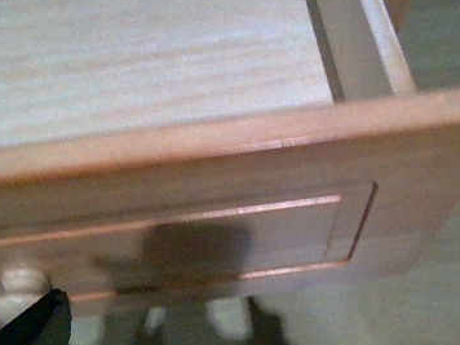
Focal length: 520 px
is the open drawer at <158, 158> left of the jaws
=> yes
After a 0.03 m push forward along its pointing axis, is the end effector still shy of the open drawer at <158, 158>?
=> yes
